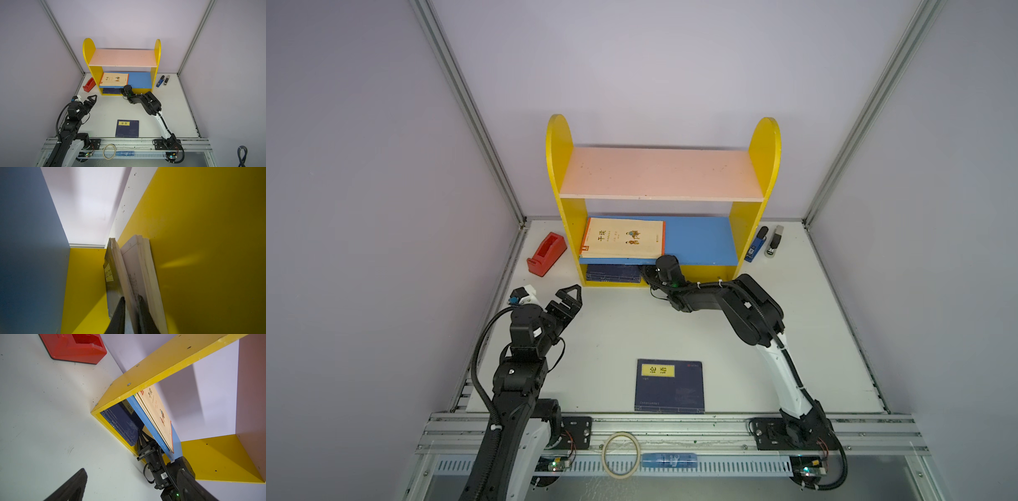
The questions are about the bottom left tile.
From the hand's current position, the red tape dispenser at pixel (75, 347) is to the left.
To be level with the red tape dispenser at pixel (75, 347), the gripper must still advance 21.7 cm.
